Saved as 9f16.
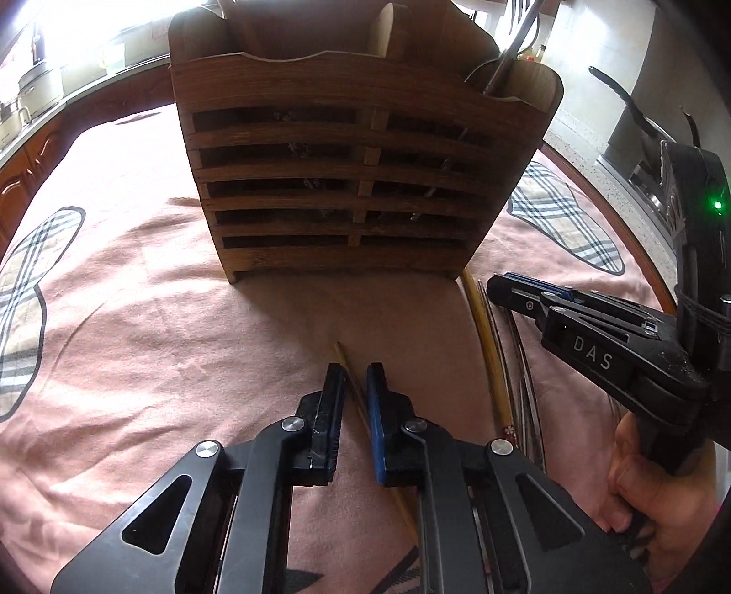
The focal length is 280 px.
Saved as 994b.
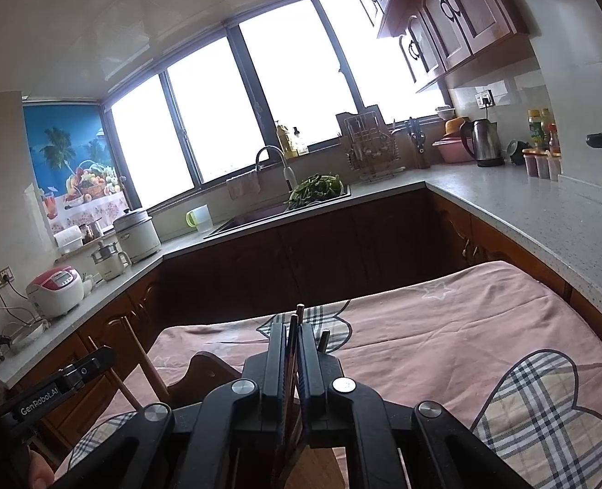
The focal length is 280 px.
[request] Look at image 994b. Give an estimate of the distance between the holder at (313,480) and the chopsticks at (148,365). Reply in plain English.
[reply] That's roughly 16.6 centimeters.
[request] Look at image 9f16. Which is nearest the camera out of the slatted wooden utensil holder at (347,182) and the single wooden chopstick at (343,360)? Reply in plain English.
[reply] the slatted wooden utensil holder
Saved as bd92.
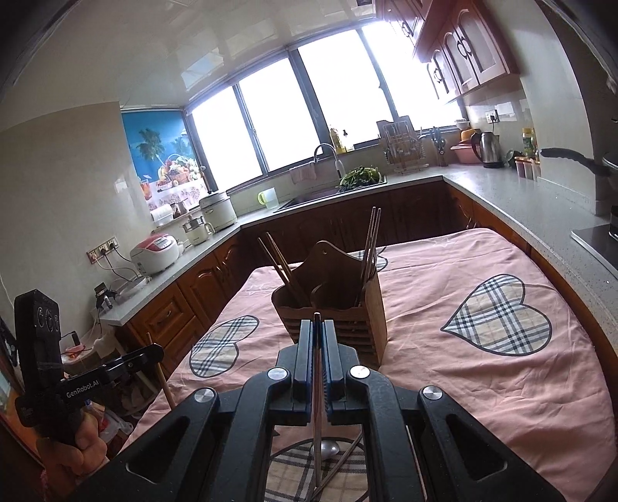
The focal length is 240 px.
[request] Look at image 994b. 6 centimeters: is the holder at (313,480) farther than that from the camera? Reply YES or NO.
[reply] YES
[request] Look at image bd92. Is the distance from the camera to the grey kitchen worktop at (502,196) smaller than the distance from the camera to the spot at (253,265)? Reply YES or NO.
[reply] YES
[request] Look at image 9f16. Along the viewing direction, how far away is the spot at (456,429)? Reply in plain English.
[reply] That's 11.7 centimeters.
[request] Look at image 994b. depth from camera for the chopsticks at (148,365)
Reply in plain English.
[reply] It's roughly 20.5 centimeters from the lens.
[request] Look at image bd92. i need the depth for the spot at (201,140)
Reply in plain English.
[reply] 219.6 centimeters, roughly.
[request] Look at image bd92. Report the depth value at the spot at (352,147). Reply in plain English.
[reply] It's roughly 179.2 centimeters from the lens.
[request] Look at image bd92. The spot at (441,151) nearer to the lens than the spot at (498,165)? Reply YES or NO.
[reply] NO
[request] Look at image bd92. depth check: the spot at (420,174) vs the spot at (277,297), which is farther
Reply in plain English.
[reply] The spot at (420,174) is farther.
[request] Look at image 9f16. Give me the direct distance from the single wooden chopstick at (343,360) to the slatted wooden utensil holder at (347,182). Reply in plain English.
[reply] About 7.9 centimeters apart.
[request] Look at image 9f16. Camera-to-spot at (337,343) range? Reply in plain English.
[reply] Somewhere near 13.4 centimeters.
